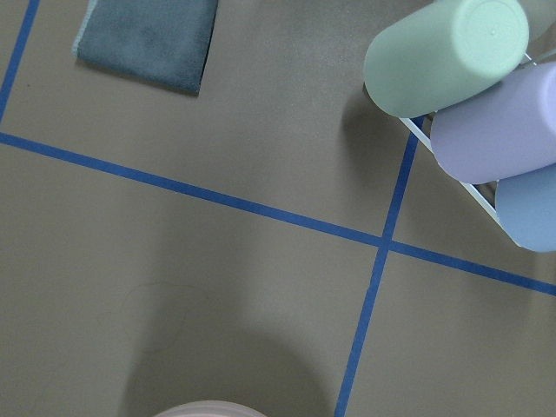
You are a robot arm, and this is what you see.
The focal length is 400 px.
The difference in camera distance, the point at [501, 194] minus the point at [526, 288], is -2.7 inches.
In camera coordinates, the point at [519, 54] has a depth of 9.3 inches.
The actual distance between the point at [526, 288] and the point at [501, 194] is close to 5.1 inches.
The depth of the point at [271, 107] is 15.5 inches.
